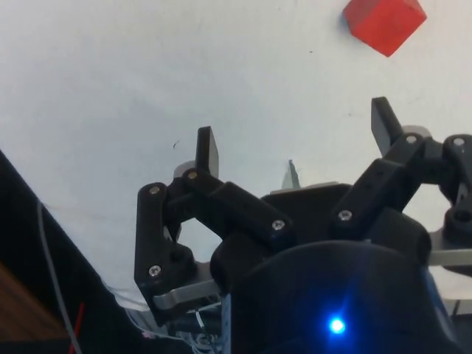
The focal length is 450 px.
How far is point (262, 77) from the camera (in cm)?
51.2
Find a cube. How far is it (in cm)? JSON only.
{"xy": [384, 22], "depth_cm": 40.8}
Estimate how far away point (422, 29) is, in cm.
46.8
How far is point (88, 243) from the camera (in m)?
0.756
